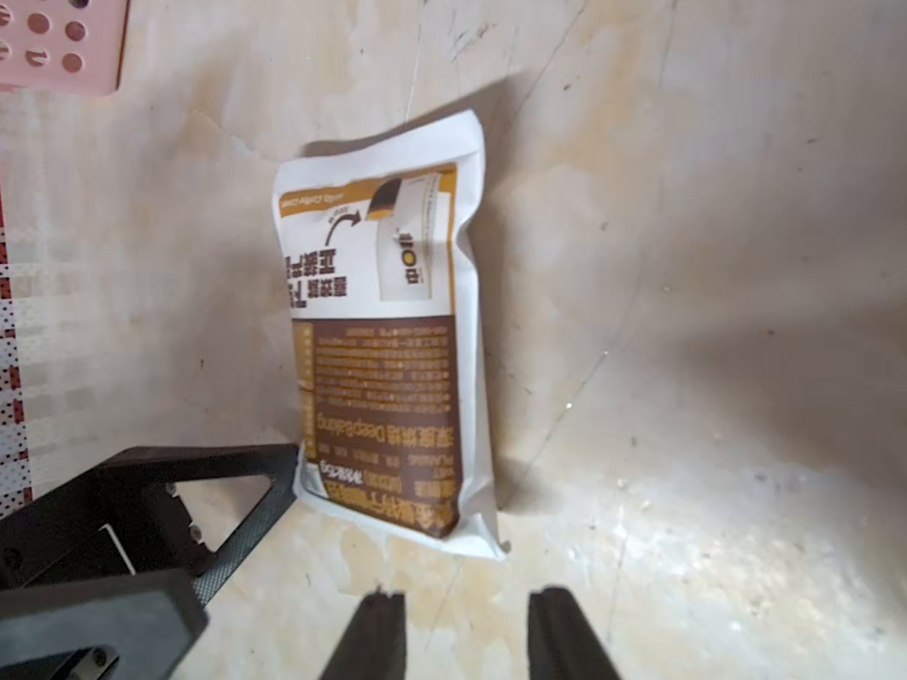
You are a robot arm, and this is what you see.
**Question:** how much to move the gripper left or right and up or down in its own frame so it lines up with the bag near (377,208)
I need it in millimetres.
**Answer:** Left 24 mm and up 40 mm.

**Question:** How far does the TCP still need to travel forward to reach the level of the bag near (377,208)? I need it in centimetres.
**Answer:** 9.1 cm.

